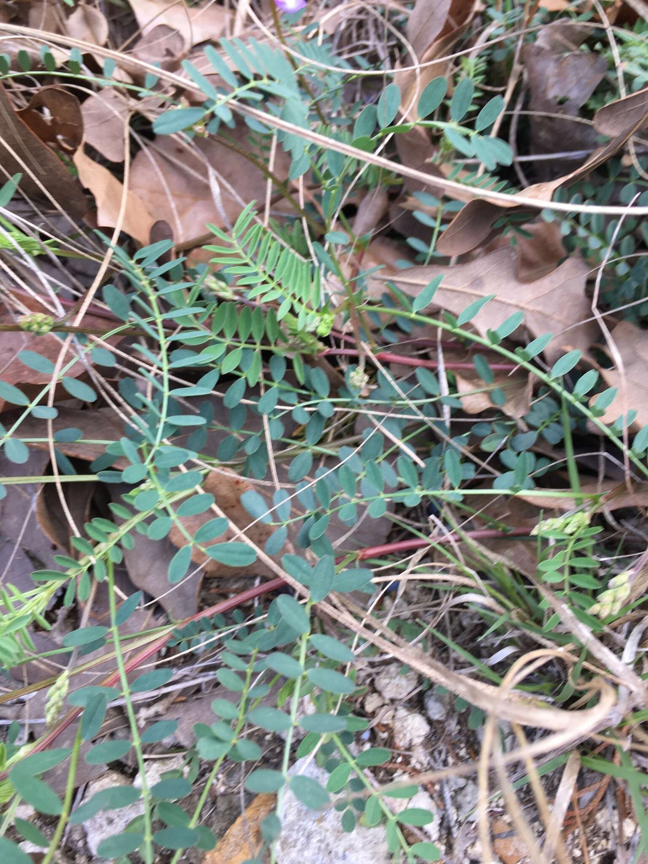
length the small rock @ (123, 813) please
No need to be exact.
50 millimetres.
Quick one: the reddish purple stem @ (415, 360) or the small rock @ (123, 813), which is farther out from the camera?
The reddish purple stem.
